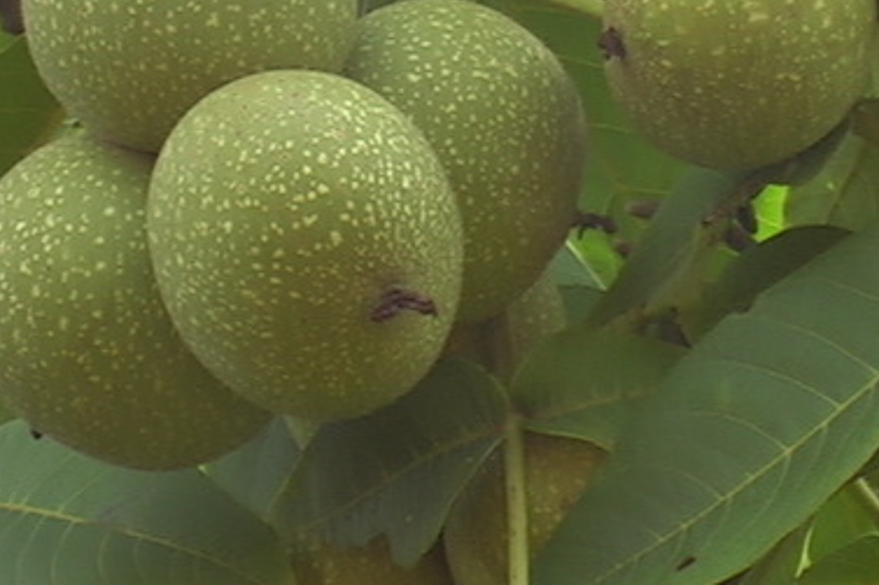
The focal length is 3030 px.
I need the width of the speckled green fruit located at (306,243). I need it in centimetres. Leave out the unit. 4.7
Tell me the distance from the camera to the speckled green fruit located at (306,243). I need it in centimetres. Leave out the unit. 40.1
